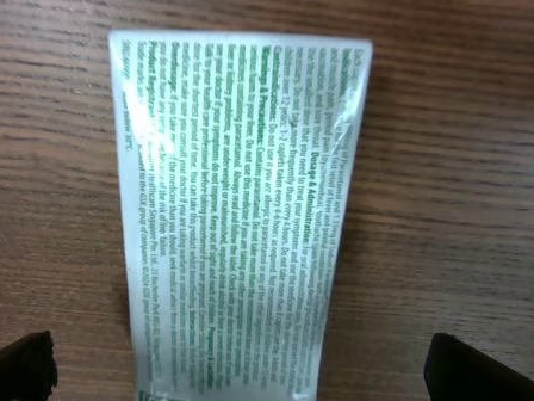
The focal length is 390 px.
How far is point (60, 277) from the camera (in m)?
0.123
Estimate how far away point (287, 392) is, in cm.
9.6
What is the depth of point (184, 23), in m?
0.098
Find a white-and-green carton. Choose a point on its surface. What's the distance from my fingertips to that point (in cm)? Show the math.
Where the fingertips would meet: at (239, 353), depth ≈ 9.5 cm
White-and-green carton: at (236, 215), depth ≈ 8.4 cm
Forward = object depth − fingertip depth = 8.4 − 9.5 = -1.1 cm
Right of the fingertips ≈ -0.1 cm
Down from the fingertips ≈ -3.4 cm
Total distance = √(forward² + right² + down²) = √((-1.1)² + (-0.1)² + (-3.4)²) = 3.6 cm
